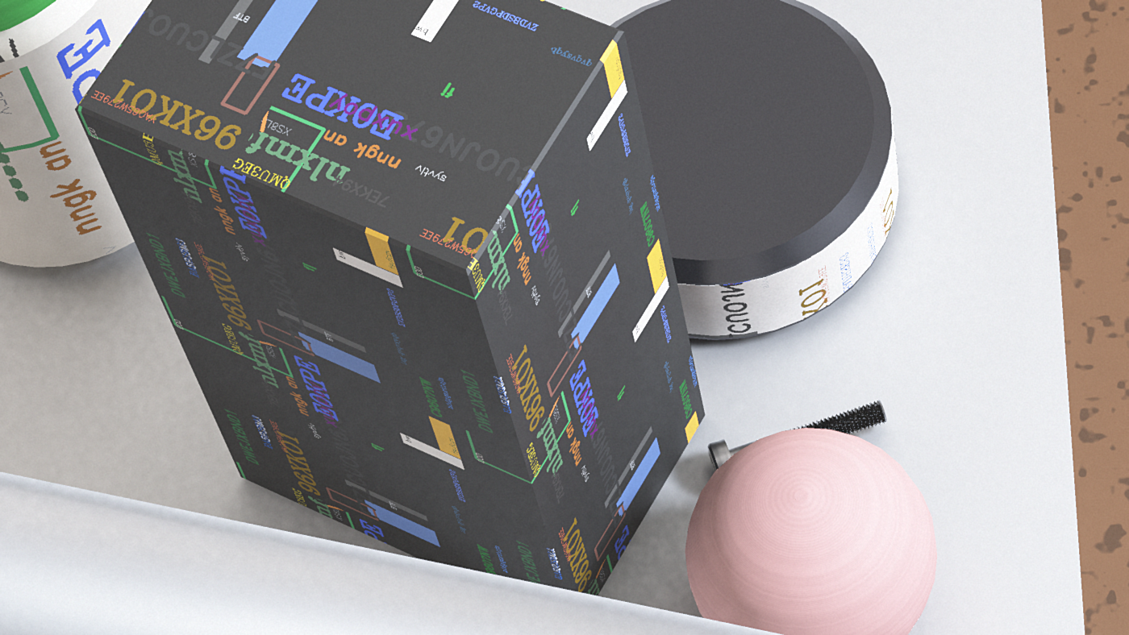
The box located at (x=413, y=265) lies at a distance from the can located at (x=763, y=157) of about 170 mm.
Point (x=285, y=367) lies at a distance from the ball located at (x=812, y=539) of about 122 mm.
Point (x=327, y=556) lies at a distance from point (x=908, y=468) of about 441 mm.
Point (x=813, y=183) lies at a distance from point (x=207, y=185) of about 180 mm.
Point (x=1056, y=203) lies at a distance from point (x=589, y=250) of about 404 mm.
